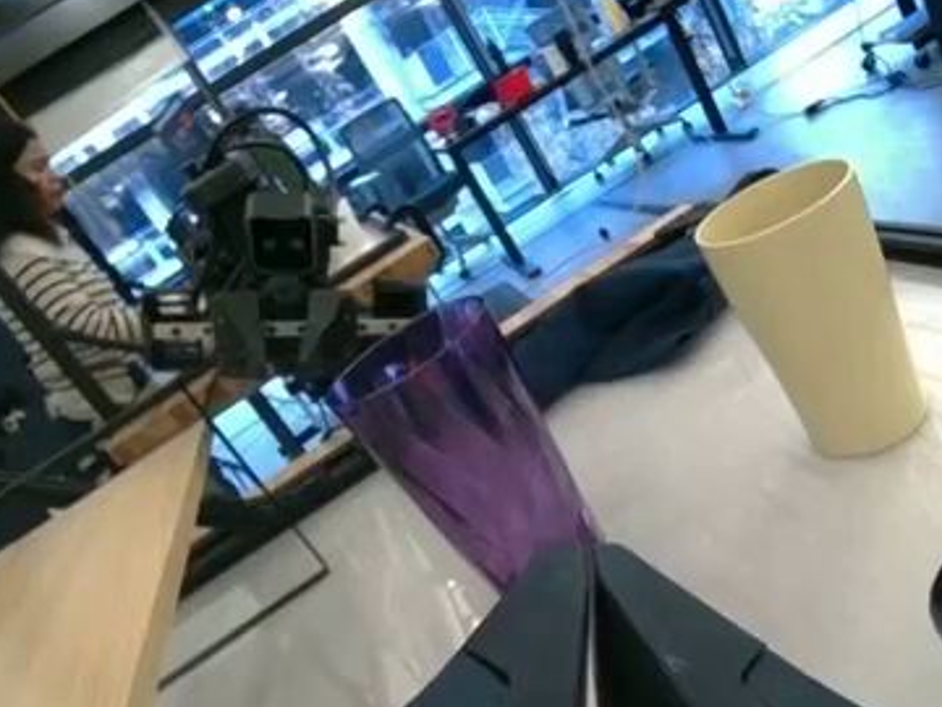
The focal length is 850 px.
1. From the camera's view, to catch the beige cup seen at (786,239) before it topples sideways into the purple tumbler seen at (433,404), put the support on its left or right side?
Left
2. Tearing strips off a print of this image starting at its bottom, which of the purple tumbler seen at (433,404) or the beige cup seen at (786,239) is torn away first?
The purple tumbler
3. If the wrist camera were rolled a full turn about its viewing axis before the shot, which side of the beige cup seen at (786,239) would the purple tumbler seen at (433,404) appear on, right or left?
Left
